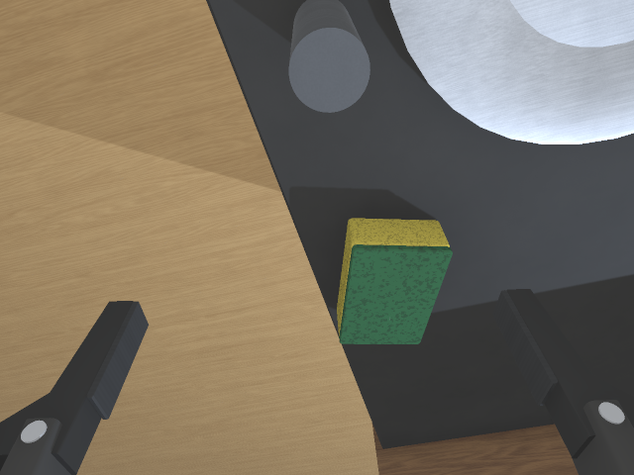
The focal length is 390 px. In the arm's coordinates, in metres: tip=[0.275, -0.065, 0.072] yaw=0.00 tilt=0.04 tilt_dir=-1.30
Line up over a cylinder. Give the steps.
Cylinder: pixel (327, 57)
Going straight down, the gripper lands at: (312, 105)
Offset right in the picture ≈ 0.006 m
Offset up in the picture ≈ 0.049 m
Picture right, in the arm's axes = (cos(yaw), sin(yaw)) = (cos(0.00), sin(0.00)) = (1.000, 0.000)
Picture up, in the arm's axes = (-sin(yaw), cos(yaw)) = (0.000, 1.000)
Move = offset right × picture right + offset up × picture up = 0.006 × (1.000, 0.000) + 0.049 × (0.000, 1.000) = (0.006, 0.049) m
New position = tip + move = (0.275, -0.065) + (0.006, 0.049) = (0.281, -0.016) m
Length of the move = √(0.006² + 0.049²) = 0.049 m
Lined up before moving (within 0.02 m)? 0.049 ≥ 0.02, so no
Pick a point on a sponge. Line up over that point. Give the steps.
Sponge: pixel (389, 280)
Going straight down, the gripper lands at: (312, 105)
Offset right in the picture ≈ 0.055 m
Offset up in the picture ≈ -0.121 m
Picture right, in the arm's axes = (cos(yaw), sin(yaw)) = (cos(0.00), sin(0.00)) = (1.000, 0.000)
Picture up, in the arm's axes = (-sin(yaw), cos(yaw)) = (0.000, 1.000)
Move = offset right × picture right + offset up × picture up = 0.055 × (1.000, 0.000) + (-0.121) × (0.000, 1.000) = (0.055, -0.121) m
New position = tip + move = (0.275, -0.065) + (0.055, -0.121) = (0.330, -0.186) m
Length of the move = √(0.055² + (-0.121)²) = 0.133 m
Lined up before moving (within 0.02 m)? 0.133 ≥ 0.02, so no
